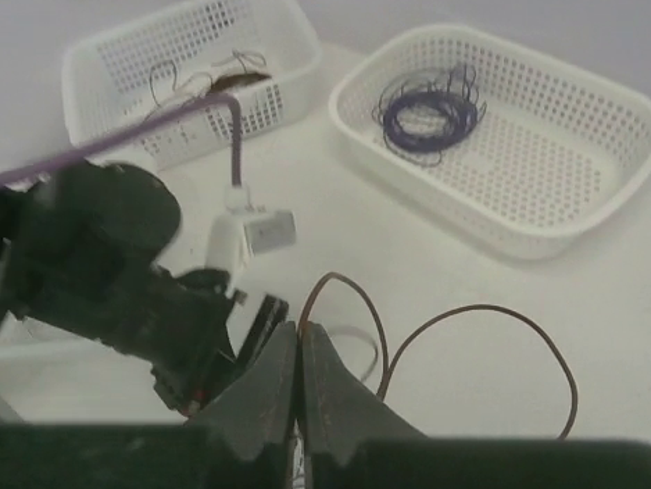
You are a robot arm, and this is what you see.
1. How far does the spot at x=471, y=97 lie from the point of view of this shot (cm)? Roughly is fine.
76
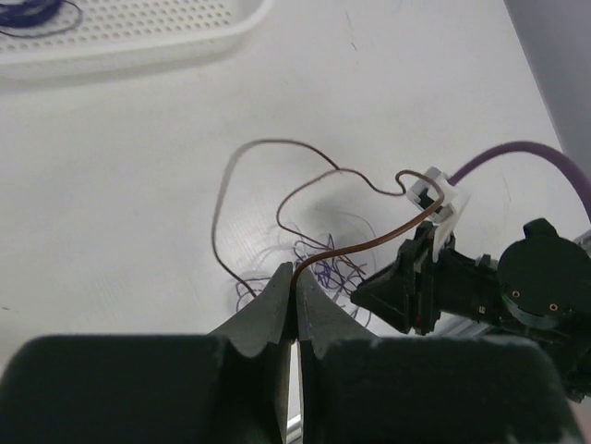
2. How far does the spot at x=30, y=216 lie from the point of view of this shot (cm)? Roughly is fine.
39
